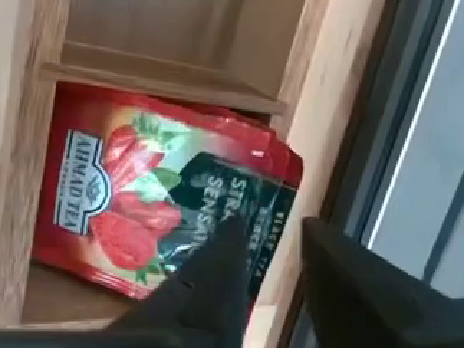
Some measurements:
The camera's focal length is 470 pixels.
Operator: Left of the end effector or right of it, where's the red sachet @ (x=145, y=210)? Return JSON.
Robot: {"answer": "left"}
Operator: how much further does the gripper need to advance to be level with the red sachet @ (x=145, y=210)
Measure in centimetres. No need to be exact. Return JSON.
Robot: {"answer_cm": 3}
